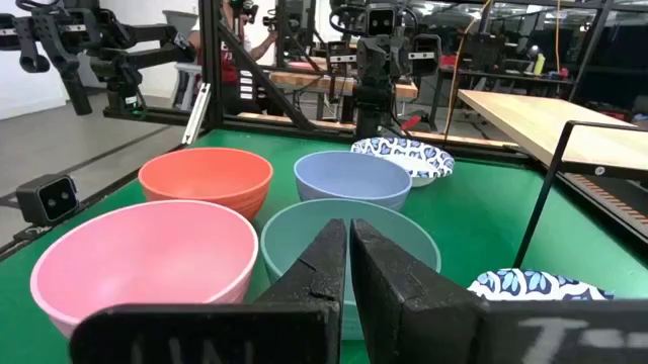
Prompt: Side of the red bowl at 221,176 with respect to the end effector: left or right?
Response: left

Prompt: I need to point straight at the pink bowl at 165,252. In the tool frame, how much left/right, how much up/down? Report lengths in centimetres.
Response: left: 16.0 centimetres and down: 11.7 centimetres

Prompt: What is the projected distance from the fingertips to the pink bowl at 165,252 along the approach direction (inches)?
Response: 6.8 inches

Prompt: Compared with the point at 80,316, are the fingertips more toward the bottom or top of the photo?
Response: top

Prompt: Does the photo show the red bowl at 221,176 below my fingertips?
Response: no

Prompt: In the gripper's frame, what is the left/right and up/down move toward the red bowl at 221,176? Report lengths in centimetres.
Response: left: 15.2 centimetres and down: 9.8 centimetres

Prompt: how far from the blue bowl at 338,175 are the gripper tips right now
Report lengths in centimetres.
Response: 37.9 centimetres

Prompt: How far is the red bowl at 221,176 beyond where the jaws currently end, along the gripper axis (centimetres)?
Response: 33.6 centimetres

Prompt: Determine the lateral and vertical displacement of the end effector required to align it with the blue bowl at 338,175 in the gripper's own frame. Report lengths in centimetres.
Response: right: 1.4 centimetres and down: 10.6 centimetres

